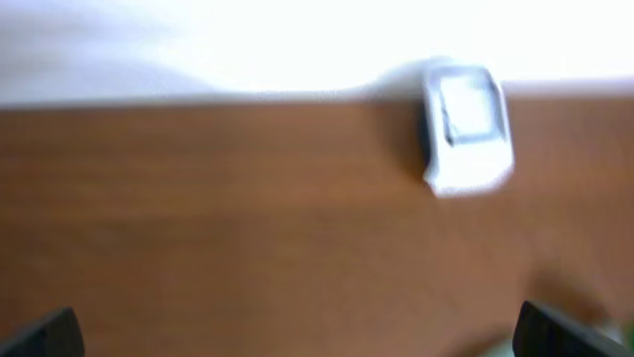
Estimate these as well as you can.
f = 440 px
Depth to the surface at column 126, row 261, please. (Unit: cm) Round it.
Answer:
46 cm
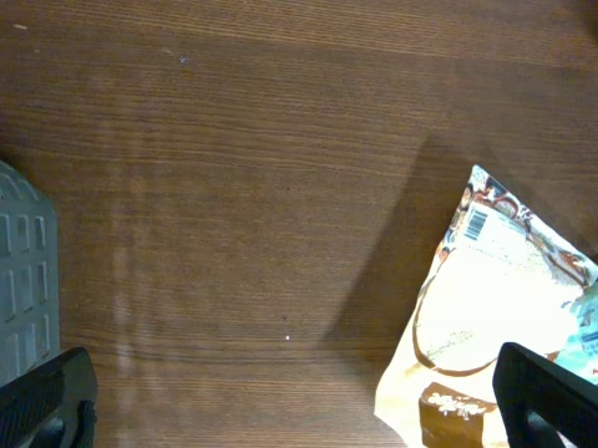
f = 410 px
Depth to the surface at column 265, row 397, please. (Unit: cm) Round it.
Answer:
34 cm
